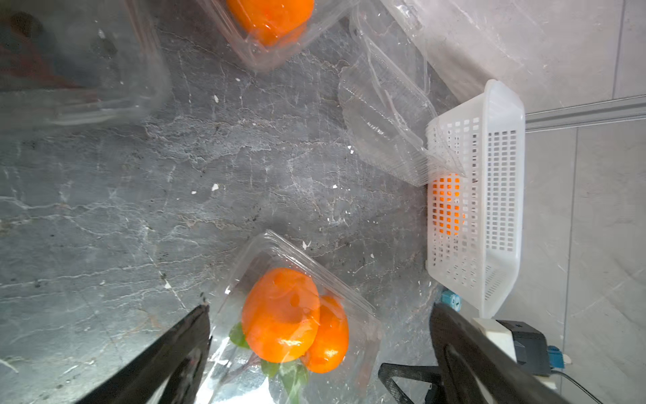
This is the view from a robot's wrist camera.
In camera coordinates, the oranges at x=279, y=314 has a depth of 159mm.
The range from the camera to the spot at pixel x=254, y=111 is 210mm.
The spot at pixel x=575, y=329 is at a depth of 467mm.
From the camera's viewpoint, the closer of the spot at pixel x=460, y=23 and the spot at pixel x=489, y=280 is the spot at pixel x=460, y=23.
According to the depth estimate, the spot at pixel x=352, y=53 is 288mm from the camera.
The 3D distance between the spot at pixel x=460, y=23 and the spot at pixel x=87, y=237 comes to 508mm.
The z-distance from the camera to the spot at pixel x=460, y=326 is 78mm.
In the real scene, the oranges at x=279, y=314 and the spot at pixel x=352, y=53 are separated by 287mm, point to point.
